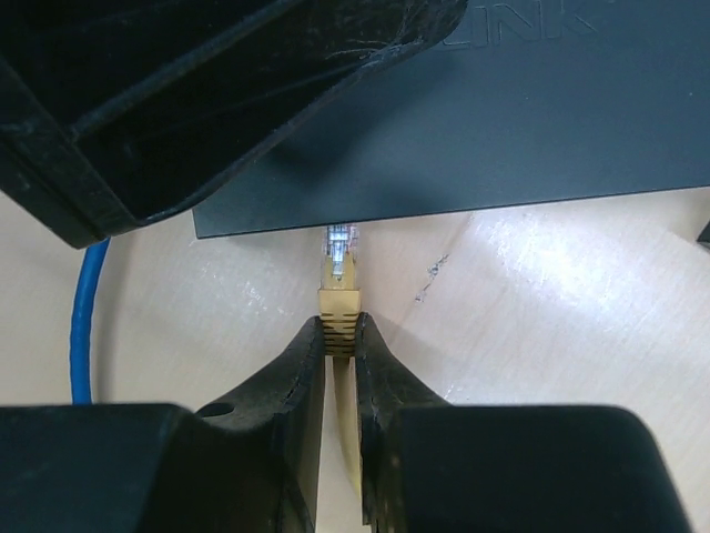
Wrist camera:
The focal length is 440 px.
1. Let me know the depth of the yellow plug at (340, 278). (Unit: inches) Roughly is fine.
about 5 inches
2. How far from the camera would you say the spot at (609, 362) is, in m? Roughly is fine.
about 0.16 meters
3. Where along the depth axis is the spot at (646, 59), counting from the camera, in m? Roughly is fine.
about 0.12 meters
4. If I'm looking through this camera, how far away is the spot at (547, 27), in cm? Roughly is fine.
about 12 centimeters
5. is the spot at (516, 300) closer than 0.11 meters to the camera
nope
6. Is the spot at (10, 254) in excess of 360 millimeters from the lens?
nope
